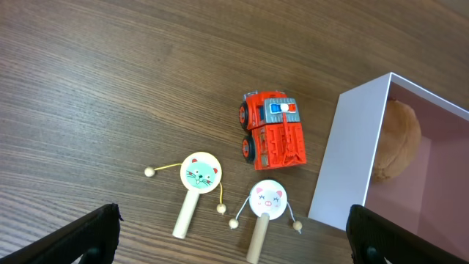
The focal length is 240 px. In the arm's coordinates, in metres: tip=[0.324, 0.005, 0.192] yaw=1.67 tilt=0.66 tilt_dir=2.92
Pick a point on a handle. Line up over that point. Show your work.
Handle: at (187, 208)
Spot straight below the gripper: (195, 187)
Gap right in the image ≈ -0.007 m
Gap up in the image ≈ -0.023 m
Image right, in the arm's axes = (cos(yaw), sin(yaw)) = (cos(1.67), sin(1.67)) = (-0.099, 0.995)
Image up, in the arm's axes = (-sin(yaw), cos(yaw)) = (-0.995, -0.099)
Move = gap right * image right + gap up * image up = -0.007 * (-0.099, 0.995) + (-0.023) * (-0.995, -0.099) = (0.024, -0.005) m
New position = tip + move = (0.324, 0.005) + (0.024, -0.005) = (0.348, 0.000) m
Distance to move = sqrt(0.024^2 + (-0.005)^2) = 0.025 m
Lined up before moving (within 0.02 m)? 0.025 >= 0.02, so no
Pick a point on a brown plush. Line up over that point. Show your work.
Brown plush: at (401, 135)
Spot straight below the gripper: (195, 187)
Gap right in the image ≈ 0.229 m
Gap up in the image ≈ 0.062 m
Image right, in the arm's axes = (cos(yaw), sin(yaw)) = (cos(1.67), sin(1.67)) = (-0.099, 0.995)
Image up, in the arm's axes = (-sin(yaw), cos(yaw)) = (-0.995, -0.099)
Move = gap right * image right + gap up * image up = 0.229 * (-0.099, 0.995) + 0.062 * (-0.995, -0.099) = (-0.084, 0.222) m
New position = tip + move = (0.324, 0.005) + (-0.084, 0.222) = (0.240, 0.227) m
Distance to move = sqrt((-0.084)^2 + 0.222^2) = 0.237 m
Lined up before moving (within 0.02 m)? 0.237 >= 0.02, so no
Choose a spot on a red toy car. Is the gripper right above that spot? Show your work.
Red toy car: at (269, 116)
Spot straight below the gripper: (195, 187)
Gap right in the image ≈ 0.073 m
Gap up in the image ≈ 0.078 m
Image right, in the arm's axes = (cos(yaw), sin(yaw)) = (cos(1.67), sin(1.67)) = (-0.099, 0.995)
Image up, in the arm's axes = (-sin(yaw), cos(yaw)) = (-0.995, -0.099)
Move = gap right * image right + gap up * image up = 0.073 * (-0.099, 0.995) + 0.078 * (-0.995, -0.099) = (-0.085, 0.065) m
New position = tip + move = (0.324, 0.005) + (-0.085, 0.065) = (0.239, 0.070) m
Distance to move = sqrt((-0.085)^2 + 0.065^2) = 0.107 m
Lined up (within 0.02 m)? 0.107 >= 0.02, so no
